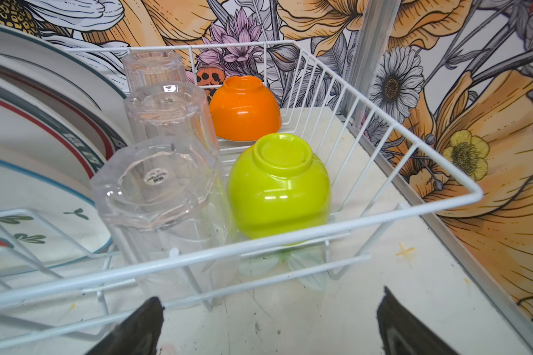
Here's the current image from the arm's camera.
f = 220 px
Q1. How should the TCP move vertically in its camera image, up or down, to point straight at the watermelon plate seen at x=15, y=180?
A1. up

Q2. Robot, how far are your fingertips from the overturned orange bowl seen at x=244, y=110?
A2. 250 millimetres

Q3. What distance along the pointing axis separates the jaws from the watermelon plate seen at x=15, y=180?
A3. 52 millimetres

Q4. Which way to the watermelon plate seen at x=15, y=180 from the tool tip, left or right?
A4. left

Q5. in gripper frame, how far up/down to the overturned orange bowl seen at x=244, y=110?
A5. 38 millimetres up

